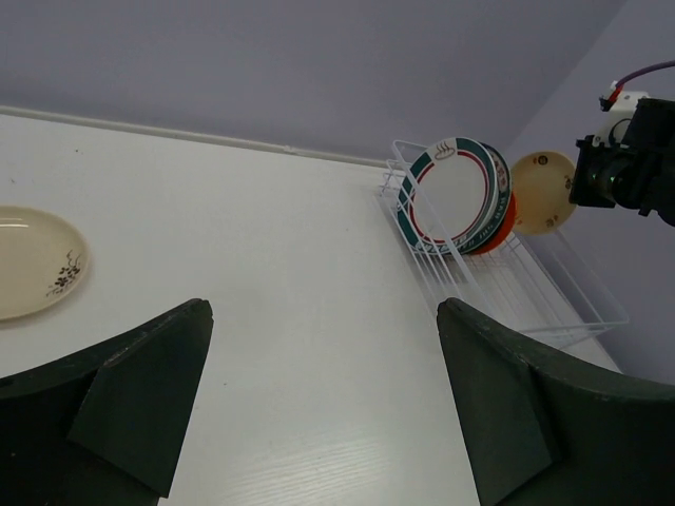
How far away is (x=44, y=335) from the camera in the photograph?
39.9 cm

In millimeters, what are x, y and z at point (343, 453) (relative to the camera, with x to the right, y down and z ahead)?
(3, 210, 442)

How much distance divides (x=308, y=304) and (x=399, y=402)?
172 millimetres

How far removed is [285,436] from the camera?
1.408 ft

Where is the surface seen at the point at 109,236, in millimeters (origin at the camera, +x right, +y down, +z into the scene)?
(-284, -28, 503)

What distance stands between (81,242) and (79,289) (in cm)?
5.9

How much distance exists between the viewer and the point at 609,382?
72mm

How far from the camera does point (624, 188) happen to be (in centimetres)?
48.2

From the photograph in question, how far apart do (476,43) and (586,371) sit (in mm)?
836

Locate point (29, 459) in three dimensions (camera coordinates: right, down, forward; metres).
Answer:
(-0.049, 0.031, 0.064)

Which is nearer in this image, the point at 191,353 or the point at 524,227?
the point at 191,353

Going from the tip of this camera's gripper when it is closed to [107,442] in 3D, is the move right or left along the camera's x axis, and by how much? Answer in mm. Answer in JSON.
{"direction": "left", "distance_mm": 43}

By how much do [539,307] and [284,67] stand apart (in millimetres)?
635

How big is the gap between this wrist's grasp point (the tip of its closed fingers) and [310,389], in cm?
35.5

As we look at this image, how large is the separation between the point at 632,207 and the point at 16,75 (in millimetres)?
834

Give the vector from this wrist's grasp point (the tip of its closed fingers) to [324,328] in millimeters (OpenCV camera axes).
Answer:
(-15, 75, 394)

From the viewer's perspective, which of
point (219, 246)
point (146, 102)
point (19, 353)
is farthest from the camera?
point (146, 102)

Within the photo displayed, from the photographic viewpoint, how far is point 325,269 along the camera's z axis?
0.617 meters

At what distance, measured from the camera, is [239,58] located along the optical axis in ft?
2.162

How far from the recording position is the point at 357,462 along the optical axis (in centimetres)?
44.2

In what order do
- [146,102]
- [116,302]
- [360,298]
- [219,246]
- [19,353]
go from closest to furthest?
1. [19,353]
2. [116,302]
3. [219,246]
4. [360,298]
5. [146,102]

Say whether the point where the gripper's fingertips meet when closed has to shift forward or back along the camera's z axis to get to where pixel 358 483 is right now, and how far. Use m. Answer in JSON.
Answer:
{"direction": "forward", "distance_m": 0.279}

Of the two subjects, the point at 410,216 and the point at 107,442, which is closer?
the point at 107,442

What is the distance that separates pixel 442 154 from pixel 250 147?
34.9cm

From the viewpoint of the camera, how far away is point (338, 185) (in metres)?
0.780

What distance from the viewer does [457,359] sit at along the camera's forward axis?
129 millimetres

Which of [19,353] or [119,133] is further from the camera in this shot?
[119,133]
